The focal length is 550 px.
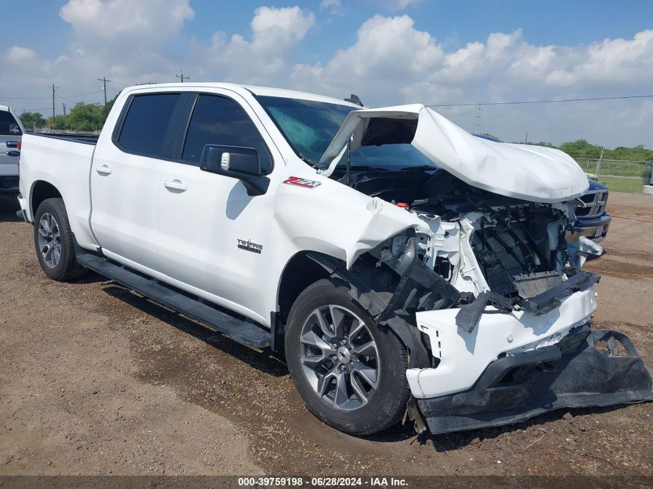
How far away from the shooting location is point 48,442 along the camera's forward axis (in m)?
3.16

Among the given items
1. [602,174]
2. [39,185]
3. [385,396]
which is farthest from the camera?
[602,174]

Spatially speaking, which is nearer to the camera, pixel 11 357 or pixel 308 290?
pixel 308 290

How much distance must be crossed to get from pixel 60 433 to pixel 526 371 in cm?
272

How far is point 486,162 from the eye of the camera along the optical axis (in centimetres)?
310

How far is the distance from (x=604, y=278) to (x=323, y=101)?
4748 mm

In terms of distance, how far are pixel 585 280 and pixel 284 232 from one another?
1.92m

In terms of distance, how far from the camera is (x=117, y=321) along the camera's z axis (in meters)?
5.12

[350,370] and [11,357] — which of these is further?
[11,357]

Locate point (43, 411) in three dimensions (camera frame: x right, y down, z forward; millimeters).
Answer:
(-1794, 1062, 3498)

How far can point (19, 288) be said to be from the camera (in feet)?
19.6

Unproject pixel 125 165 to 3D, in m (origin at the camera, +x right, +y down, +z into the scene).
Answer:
(-1.74, -0.68, 4.77)

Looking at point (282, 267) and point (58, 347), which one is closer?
point (282, 267)

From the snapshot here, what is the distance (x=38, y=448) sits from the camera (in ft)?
10.2

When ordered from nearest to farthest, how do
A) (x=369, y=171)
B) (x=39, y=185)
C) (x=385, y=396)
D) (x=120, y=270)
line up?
(x=385, y=396) < (x=369, y=171) < (x=120, y=270) < (x=39, y=185)

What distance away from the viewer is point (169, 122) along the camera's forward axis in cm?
458

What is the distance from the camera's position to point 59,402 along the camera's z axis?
3623mm

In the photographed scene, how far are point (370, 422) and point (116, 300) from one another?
3577mm

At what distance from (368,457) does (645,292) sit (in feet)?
16.3

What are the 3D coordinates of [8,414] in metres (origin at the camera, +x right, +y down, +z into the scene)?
(-1.98, 1.06, 3.44)

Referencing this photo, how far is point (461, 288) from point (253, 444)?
150 centimetres

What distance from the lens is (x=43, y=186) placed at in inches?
242

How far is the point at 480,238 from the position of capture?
342cm
